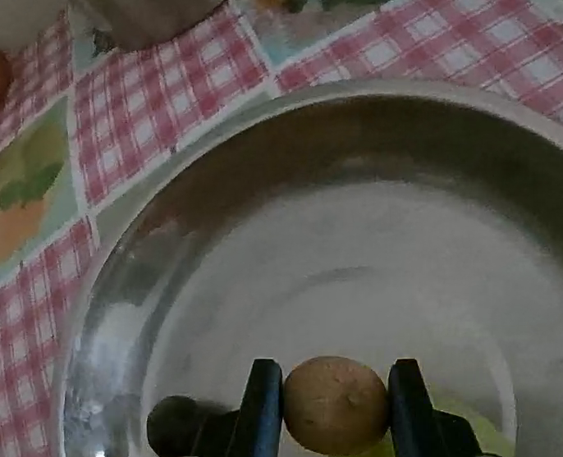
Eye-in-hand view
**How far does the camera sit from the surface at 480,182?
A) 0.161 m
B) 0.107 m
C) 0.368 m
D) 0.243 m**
A

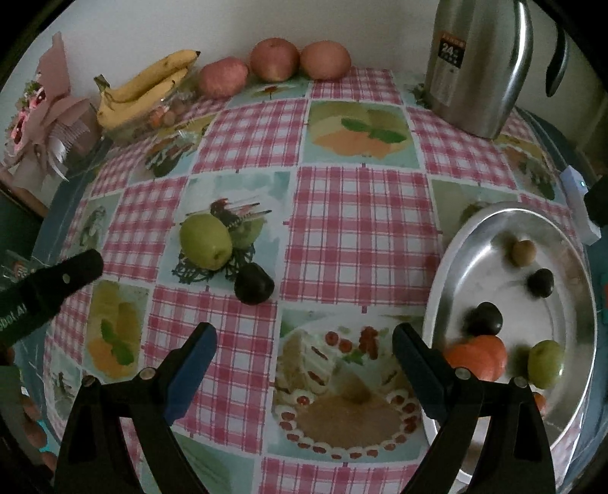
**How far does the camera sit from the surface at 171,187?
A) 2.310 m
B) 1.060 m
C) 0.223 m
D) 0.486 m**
C

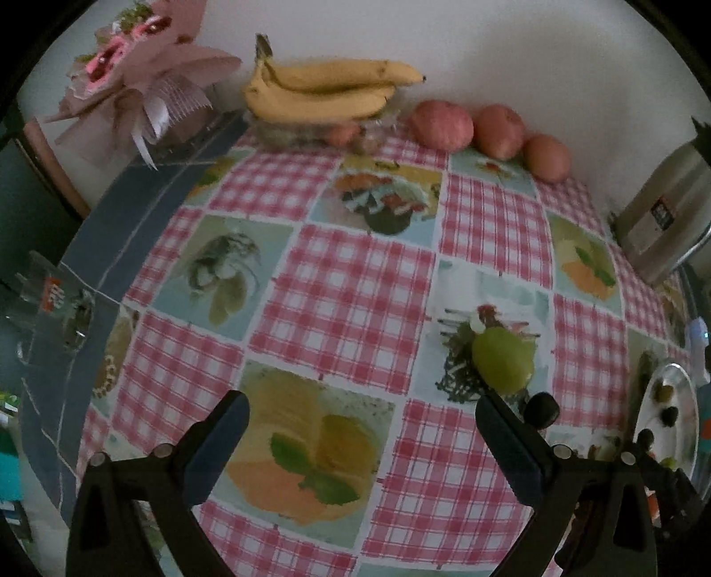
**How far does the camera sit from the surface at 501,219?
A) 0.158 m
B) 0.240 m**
B

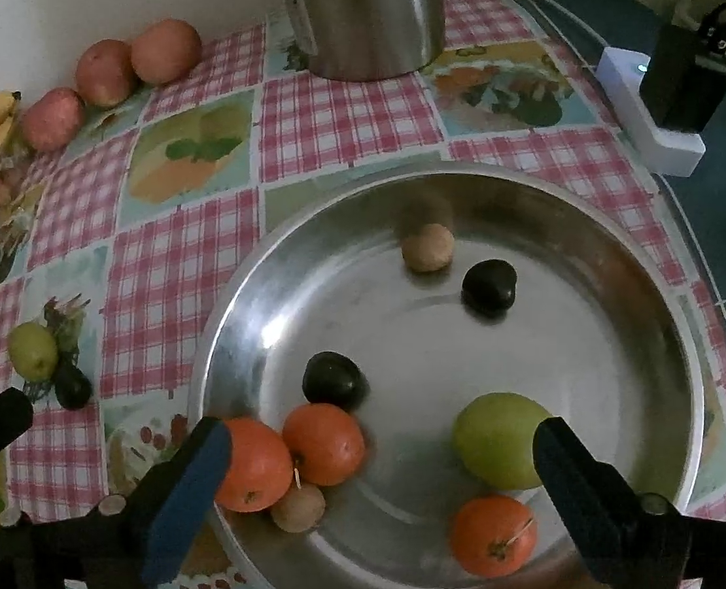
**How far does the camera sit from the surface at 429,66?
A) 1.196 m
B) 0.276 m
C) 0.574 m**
B

